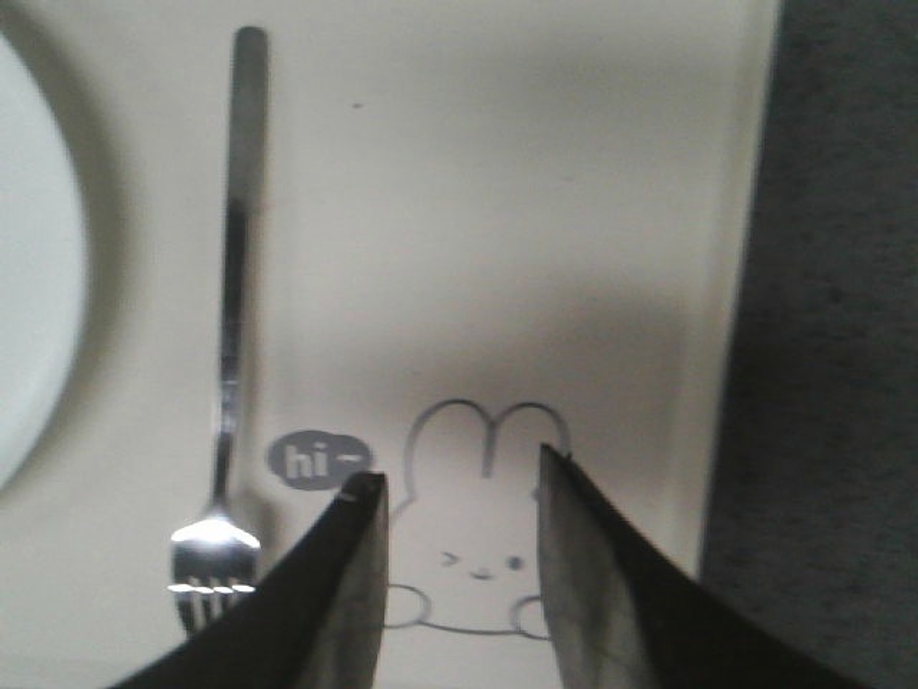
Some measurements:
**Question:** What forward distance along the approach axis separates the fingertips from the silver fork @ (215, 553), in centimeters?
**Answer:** 7.0 cm

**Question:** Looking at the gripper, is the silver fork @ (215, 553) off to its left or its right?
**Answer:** Left

